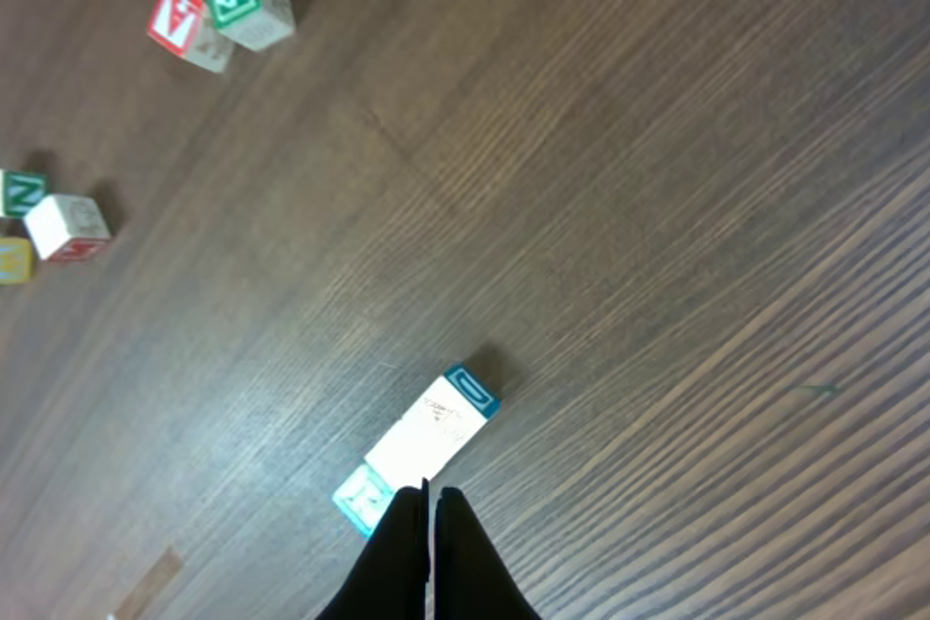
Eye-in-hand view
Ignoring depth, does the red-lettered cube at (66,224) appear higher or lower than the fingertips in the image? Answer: The red-lettered cube at (66,224) is higher in the image.
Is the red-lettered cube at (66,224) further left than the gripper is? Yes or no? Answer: yes
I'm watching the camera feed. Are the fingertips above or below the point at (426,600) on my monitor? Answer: In the frame, the fingertips are above the point at (426,600).
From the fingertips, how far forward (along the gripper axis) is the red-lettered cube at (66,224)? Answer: Still 250 millimeters.
